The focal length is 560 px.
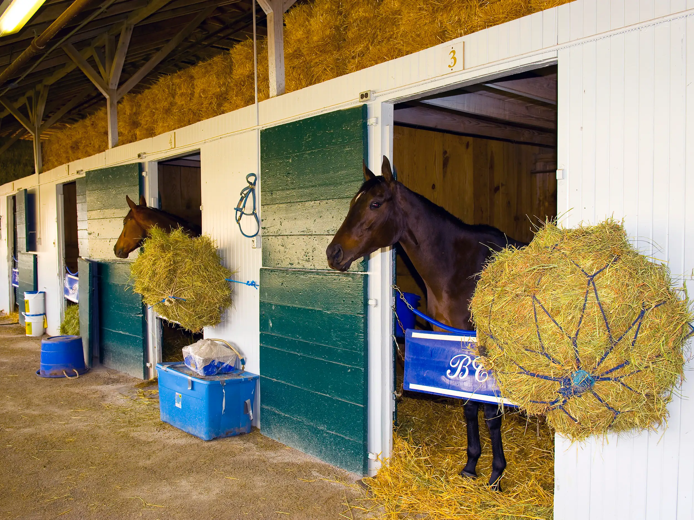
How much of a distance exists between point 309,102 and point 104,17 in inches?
102

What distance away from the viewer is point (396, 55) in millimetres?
3066

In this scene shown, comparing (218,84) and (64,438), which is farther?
(218,84)

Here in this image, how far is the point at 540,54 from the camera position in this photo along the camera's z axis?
236 cm

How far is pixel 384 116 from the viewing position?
3.12 meters

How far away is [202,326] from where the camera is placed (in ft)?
14.1

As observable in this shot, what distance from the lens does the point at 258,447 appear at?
375 centimetres

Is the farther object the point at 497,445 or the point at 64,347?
the point at 64,347

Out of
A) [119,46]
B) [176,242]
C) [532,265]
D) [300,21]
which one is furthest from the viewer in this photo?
[119,46]

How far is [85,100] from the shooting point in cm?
836

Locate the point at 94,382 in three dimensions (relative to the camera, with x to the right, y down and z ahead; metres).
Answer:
(-2.51, 1.22, 5.51)

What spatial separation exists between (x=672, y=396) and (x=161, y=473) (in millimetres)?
2705

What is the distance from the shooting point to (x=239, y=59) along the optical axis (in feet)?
14.0

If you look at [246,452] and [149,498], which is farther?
[246,452]

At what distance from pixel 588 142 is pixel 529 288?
72cm

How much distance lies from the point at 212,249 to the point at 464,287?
2143 mm

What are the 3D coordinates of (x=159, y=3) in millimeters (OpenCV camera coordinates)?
(-1547, -2116, 4580)

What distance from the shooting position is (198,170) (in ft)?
23.5

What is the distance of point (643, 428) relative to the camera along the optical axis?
1925mm

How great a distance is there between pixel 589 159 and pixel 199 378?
2.84m

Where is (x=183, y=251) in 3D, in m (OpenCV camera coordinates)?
(-1.22, -0.07, 4.15)

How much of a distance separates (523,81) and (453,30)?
3.36ft

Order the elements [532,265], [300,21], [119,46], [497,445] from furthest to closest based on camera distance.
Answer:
[119,46] > [300,21] > [497,445] > [532,265]
